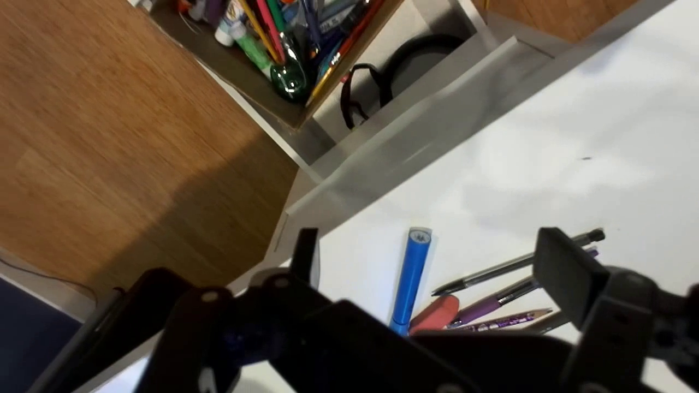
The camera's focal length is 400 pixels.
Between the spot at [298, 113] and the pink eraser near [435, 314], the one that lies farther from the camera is the spot at [298, 113].
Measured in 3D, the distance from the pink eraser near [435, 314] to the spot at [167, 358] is 303 millimetres.
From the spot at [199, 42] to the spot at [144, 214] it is 941 millimetres.
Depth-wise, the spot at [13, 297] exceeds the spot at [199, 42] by 847 millimetres.
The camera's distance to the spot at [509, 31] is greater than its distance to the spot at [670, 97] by 159 millimetres.
